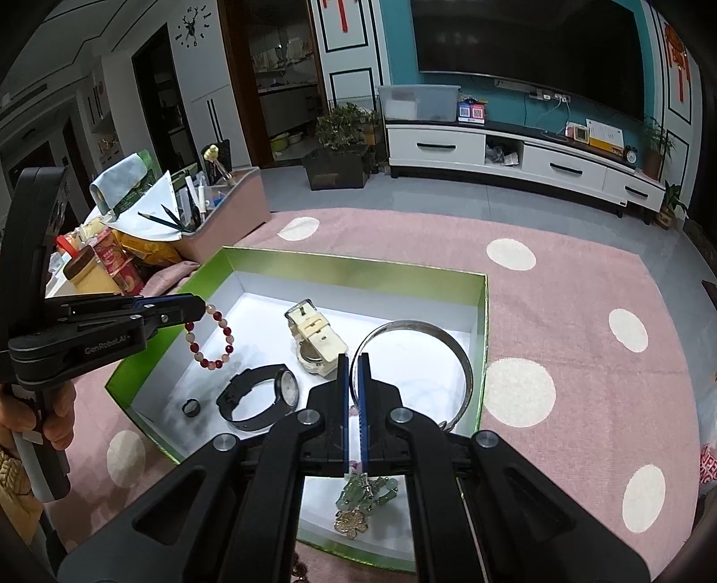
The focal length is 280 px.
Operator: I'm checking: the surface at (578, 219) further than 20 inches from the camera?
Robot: Yes
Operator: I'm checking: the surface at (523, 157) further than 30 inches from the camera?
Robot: Yes
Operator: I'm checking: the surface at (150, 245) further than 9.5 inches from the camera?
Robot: Yes
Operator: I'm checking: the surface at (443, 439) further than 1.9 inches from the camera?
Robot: Yes
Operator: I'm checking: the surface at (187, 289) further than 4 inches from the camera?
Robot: Yes
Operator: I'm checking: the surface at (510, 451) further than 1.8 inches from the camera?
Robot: Yes
